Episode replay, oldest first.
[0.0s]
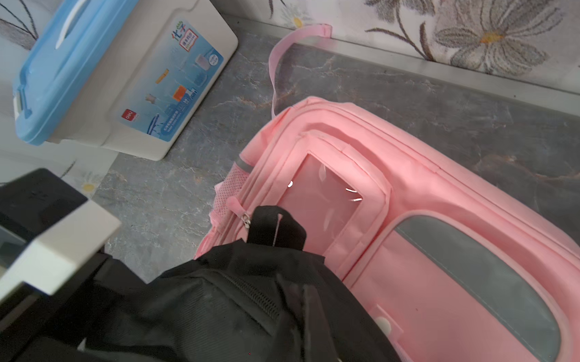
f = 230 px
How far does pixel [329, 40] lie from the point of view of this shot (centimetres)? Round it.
approx. 34 centimeters
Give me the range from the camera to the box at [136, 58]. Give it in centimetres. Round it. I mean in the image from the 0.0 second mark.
approx. 33 centimeters
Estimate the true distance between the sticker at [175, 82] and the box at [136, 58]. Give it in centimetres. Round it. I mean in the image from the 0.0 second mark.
approx. 7 centimeters
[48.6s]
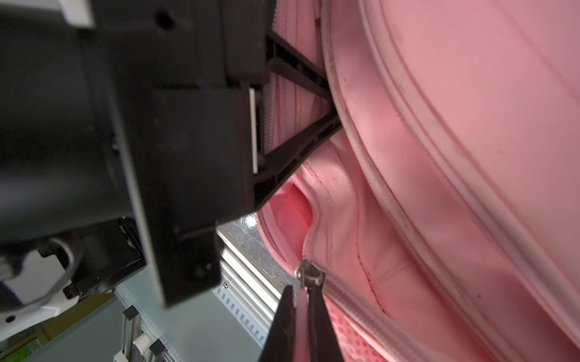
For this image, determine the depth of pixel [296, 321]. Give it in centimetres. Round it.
approx. 8 centimeters
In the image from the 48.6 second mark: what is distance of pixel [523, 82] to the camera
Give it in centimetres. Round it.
approx. 7 centimeters
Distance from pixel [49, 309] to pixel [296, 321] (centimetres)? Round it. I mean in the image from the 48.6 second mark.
approx. 31 centimeters
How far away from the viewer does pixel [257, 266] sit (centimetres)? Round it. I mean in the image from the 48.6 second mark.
approx. 33 centimeters
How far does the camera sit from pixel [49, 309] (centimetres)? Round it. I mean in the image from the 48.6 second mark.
approx. 25 centimeters
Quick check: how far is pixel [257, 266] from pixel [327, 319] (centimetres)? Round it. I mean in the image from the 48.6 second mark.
approx. 26 centimeters
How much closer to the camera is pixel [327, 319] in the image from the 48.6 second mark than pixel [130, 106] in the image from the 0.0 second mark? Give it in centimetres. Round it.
29 centimeters
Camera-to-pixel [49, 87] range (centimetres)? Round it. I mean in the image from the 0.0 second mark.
approx. 29 centimeters
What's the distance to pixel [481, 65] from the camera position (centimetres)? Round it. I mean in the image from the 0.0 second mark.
approx. 25 centimeters
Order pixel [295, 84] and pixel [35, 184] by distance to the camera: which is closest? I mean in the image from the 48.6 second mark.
pixel [35, 184]
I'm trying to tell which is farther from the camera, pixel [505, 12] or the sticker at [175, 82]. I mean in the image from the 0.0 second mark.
the sticker at [175, 82]
